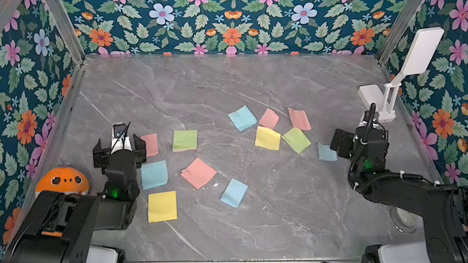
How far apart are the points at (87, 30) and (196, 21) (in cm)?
40.4
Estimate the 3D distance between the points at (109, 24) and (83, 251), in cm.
84.1
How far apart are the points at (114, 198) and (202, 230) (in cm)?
25.5
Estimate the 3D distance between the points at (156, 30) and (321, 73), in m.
0.63
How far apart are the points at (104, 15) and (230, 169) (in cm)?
68.6
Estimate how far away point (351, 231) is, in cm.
83.2
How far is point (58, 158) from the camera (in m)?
0.98
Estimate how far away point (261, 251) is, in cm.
80.3
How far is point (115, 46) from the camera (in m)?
1.23
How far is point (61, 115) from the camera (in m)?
1.12
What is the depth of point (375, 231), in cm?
83.4
